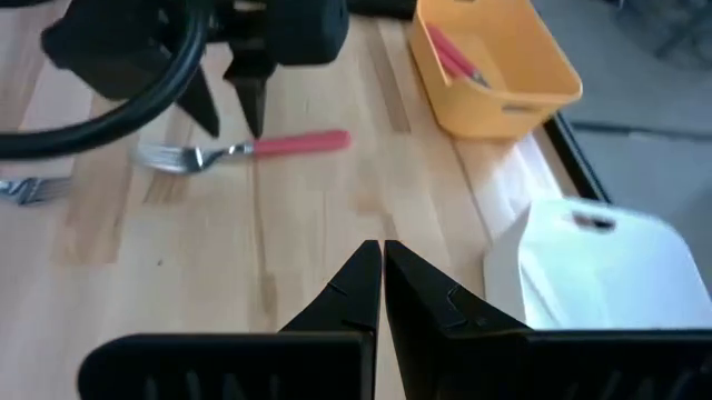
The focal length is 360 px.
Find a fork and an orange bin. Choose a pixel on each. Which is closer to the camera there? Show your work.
Fork: pixel (174, 160), depth ≈ 30.6 cm
Orange bin: pixel (495, 29), depth ≈ 47.9 cm
Compare the depths: 30.6 < 47.9
Closer to the camera: fork
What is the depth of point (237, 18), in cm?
21.2
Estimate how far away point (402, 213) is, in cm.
33.3
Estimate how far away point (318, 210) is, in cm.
31.5
